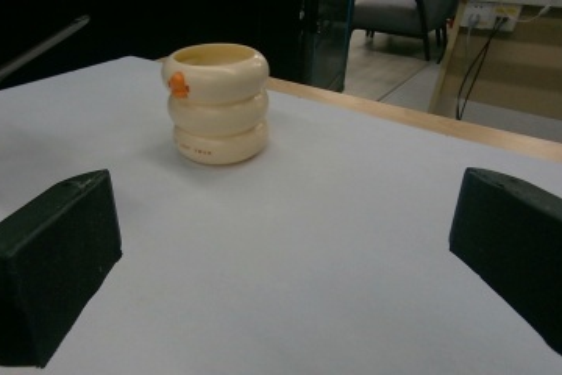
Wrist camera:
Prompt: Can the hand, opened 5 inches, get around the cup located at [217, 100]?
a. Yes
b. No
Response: a.

